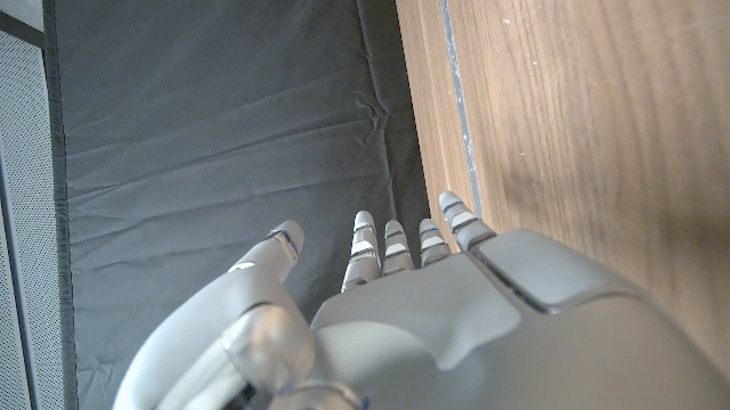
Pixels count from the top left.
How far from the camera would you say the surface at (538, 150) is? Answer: 16.0 cm
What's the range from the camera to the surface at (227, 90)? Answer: 56.5 cm
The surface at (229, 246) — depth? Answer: 53.9 cm
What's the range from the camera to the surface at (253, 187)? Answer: 54.2 cm
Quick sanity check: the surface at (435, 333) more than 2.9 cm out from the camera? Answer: yes
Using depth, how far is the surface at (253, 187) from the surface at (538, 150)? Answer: 51.1 cm
